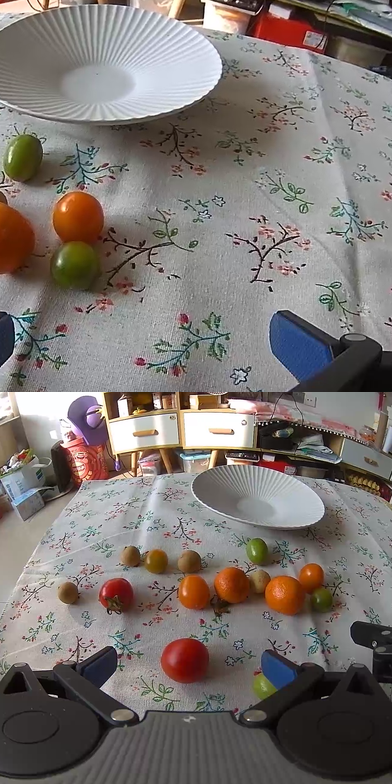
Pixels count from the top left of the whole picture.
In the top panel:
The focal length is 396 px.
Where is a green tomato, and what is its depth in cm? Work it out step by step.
Position in the image: (74, 264)
Edge pixels: (50, 265), (100, 265)
Size in the image = 100 - 50 = 50 px
Physical size ≈ 2.7 cm
Distance from the camera = focal length · physical size / size in the image = 396 · 2.7 / 50 = 21.4 cm
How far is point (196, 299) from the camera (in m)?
0.214
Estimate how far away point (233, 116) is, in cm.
32.4
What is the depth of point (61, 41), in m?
0.348
